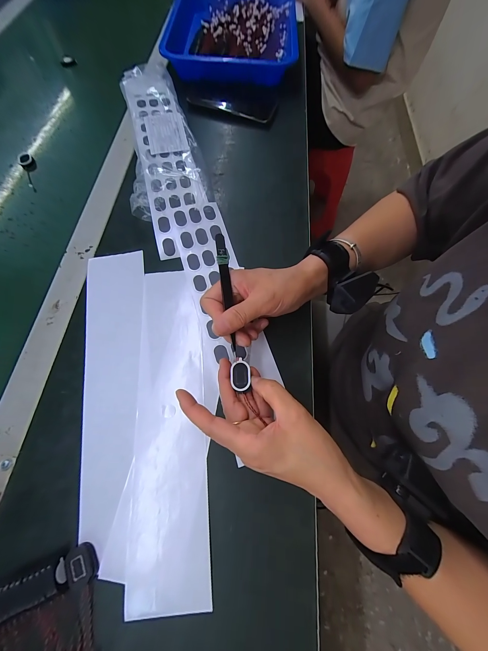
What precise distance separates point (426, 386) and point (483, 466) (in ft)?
0.221

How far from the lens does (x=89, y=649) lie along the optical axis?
196mm

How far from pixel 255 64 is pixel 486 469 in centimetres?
67.6

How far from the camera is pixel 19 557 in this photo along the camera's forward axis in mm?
218

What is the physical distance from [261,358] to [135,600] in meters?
0.243

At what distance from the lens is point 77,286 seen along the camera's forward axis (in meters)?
0.321

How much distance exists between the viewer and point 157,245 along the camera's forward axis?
1.121 ft

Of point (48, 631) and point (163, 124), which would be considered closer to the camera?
point (48, 631)

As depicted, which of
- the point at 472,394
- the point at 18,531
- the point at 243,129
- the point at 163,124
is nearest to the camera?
the point at 472,394

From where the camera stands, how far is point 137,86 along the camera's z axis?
457 millimetres

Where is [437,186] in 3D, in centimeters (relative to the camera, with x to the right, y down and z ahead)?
(22.0, -15.8, 27.7)

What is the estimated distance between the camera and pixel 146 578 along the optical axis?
21.3 centimetres

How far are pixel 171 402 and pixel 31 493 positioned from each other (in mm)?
150

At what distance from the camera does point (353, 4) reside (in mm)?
564

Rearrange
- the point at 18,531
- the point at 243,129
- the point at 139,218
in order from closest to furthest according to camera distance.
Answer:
the point at 18,531, the point at 139,218, the point at 243,129

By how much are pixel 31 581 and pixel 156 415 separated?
0.151 metres

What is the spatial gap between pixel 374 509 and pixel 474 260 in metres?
0.225

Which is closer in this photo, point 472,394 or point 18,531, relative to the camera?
point 472,394

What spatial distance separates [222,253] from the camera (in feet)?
0.832

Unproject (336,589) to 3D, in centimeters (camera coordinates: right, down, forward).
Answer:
(28.2, 80.8, 74.6)

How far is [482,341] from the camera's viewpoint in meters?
0.194

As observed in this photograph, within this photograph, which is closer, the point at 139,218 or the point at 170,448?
the point at 170,448

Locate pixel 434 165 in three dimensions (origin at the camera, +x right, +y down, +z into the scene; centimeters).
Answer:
(21.9, -18.4, 28.1)
